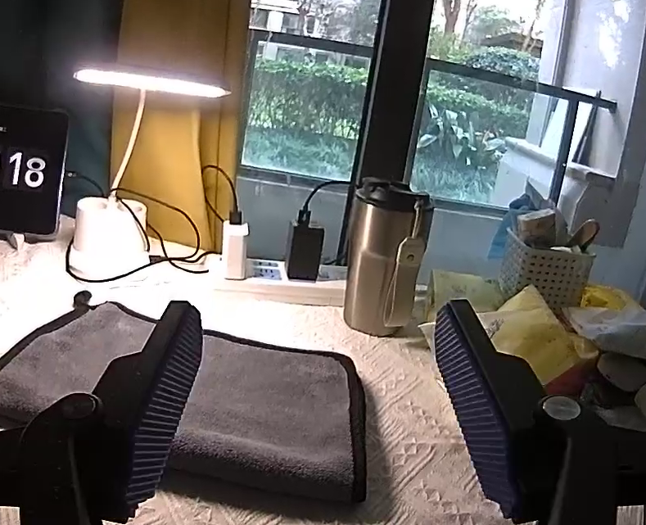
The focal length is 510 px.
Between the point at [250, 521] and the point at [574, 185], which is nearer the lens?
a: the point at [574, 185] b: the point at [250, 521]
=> b
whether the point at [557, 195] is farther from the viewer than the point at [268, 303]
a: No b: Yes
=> b
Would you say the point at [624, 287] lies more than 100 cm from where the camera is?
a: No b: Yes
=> b
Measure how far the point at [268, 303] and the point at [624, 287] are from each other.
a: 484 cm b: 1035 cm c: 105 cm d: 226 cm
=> d
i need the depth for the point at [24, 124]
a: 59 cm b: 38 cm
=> a
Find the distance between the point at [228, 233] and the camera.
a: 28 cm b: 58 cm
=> b
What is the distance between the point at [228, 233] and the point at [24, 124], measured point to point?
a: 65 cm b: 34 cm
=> b
